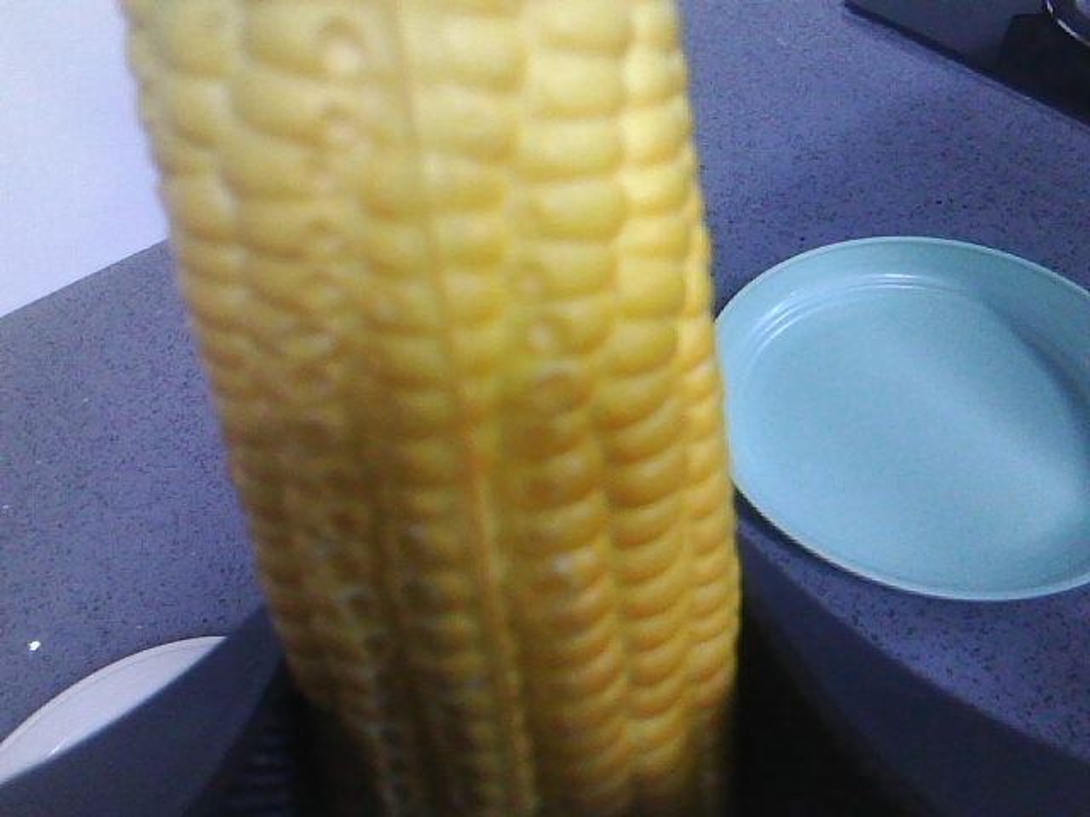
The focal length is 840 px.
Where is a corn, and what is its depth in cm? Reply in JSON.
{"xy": [433, 199], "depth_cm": 6.3}
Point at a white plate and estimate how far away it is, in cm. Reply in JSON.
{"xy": [123, 685], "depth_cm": 34.8}
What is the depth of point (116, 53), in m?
0.499
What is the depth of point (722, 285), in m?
0.468
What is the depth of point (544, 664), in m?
0.077
